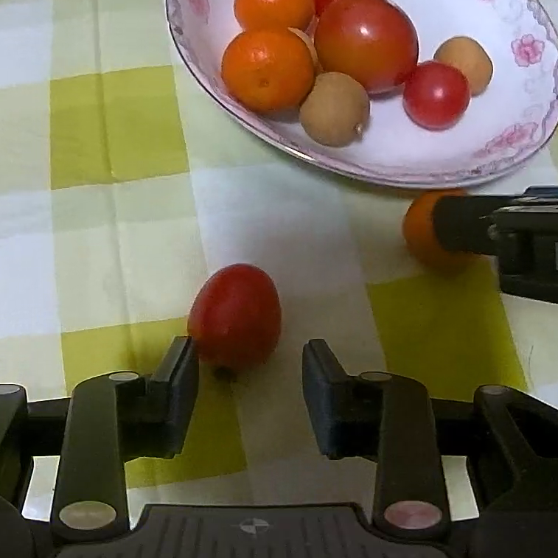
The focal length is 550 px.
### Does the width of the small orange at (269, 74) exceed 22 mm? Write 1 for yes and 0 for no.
1

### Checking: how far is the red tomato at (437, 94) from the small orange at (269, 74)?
~75 mm

